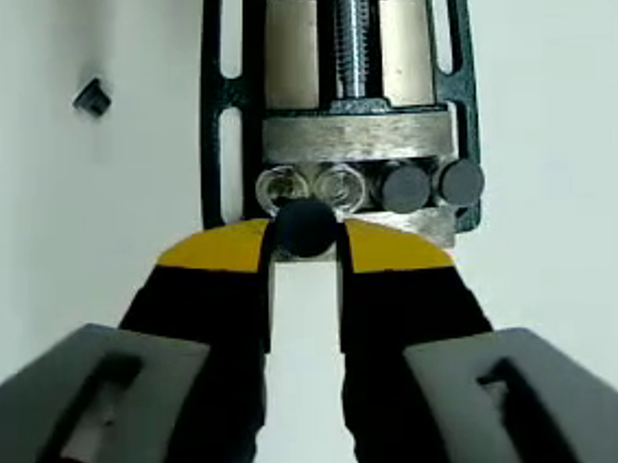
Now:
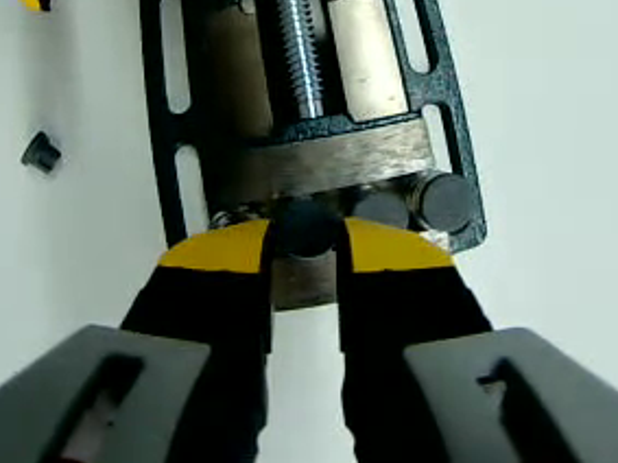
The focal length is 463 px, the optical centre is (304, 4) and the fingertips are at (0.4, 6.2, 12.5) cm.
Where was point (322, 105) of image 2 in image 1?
[365, 88]
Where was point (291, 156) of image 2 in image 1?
[334, 127]
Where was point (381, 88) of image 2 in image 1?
[414, 80]
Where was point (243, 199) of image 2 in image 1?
[288, 160]
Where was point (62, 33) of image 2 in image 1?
out of view
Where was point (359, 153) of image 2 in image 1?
[392, 133]
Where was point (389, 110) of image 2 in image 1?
[420, 100]
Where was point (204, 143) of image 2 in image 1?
[250, 108]
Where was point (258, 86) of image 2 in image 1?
[309, 64]
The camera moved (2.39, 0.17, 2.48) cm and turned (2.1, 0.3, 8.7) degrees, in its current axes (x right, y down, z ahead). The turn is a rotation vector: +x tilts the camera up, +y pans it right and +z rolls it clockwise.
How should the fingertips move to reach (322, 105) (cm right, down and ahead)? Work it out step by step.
Same point in image 1: (365, 88)
Lens distortion: small
With the camera's turn undone = (365, 88) rotated by (-2.1, -0.3, -8.7) degrees = (376, 95)
Shift in x = 376 - 322 = 54 px
Pixels from centre = 376 - 304 = 72 px
Depth = (focal length * move right - pixels from centre * move ahead) / shift = (463 * 2.39 - 72 * 2.48) / 54 = (1106.57 - 178.56) / 54 = 928.01 / 54 = 17.2 cm
Right of the camera = (x - centre x) * depth / focal length = (322 - 304) * 17.2 / 463 = 0.7 cm
Down from the camera = (y - centre y) * depth / focal length = (105 - 4) * 17.2 / 463 = 3.8 cm
From the fingertips = (right, down, depth) - fingertips = (0.7, 3.8, 17.2) - (0.4, 6.2, 12.5) = (0.3, -2.4, 4.7) cm
Would closing now pinch that exact spot? no
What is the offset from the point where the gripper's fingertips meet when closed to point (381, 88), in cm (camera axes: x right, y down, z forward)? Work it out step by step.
Same point in image 1: (414, 80)
Lens distortion: too large to triangulate
Estimated depth ≈ 17.9 cm
Right of the camera = (x - centre x) * depth / focal length = (381 - 304) * 17.9 / 463 = 3.0 cm
Down from the camera = (y - centre y) * depth / focal length = (88 - 4) * 17.9 / 463 = 3.2 cm
From the fingertips = (right, down, depth) - fingertips = (3.0, 3.2, 17.9) - (0.4, 6.2, 12.5) = (2.6, -3.0, 5.4) cm
Would closing now pinch that exact spot? no
